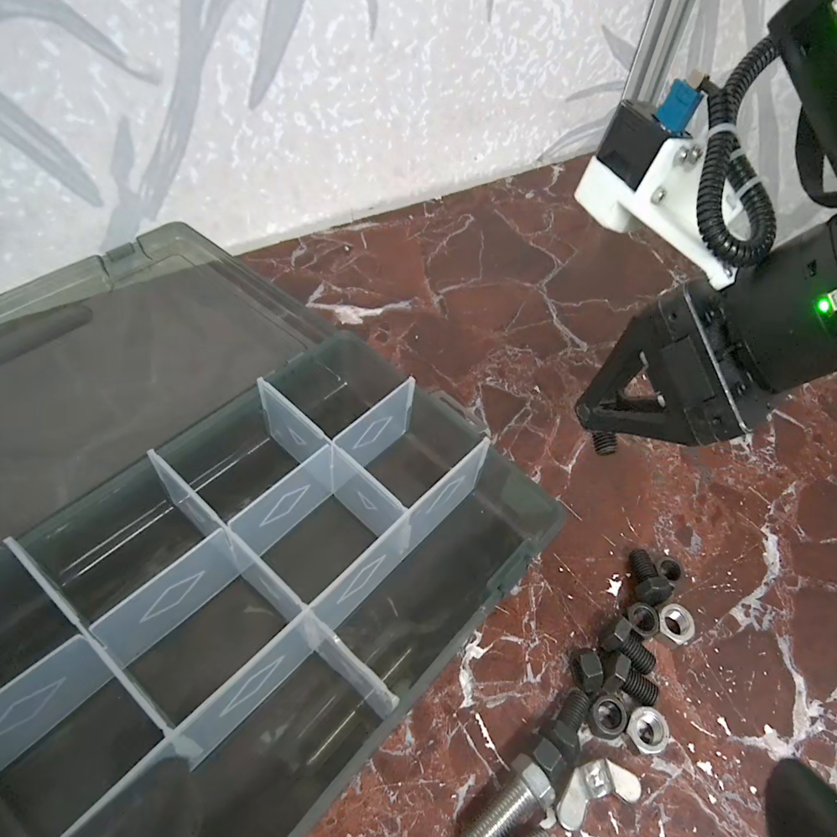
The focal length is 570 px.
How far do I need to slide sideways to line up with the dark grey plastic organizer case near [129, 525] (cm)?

20.5 left

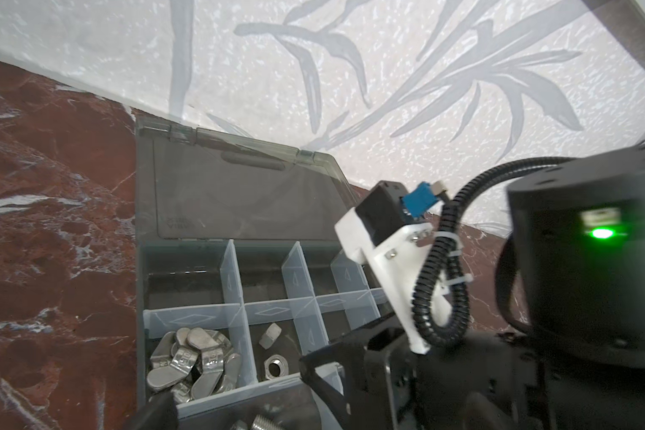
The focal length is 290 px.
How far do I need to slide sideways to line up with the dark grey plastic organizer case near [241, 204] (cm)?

10.4 left

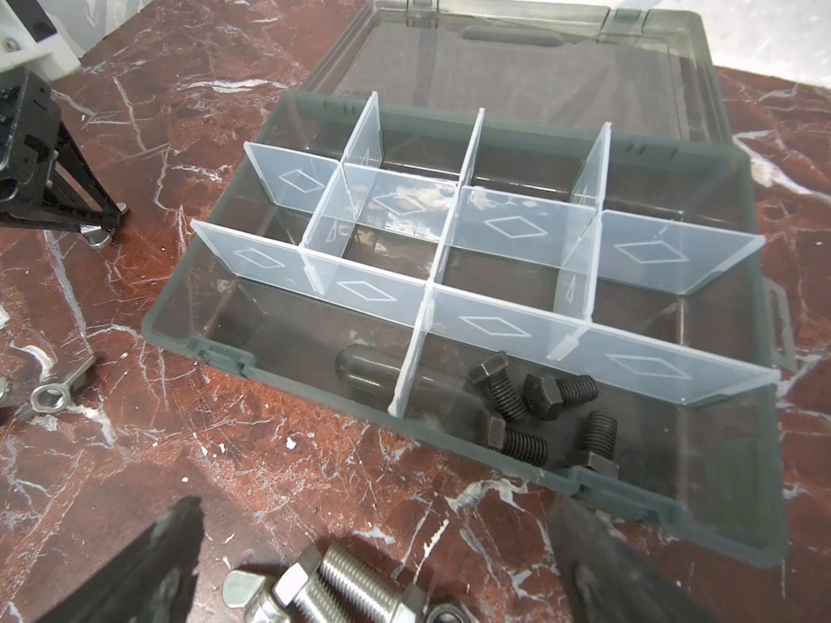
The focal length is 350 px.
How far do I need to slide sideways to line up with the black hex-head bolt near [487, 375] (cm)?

6.4 right

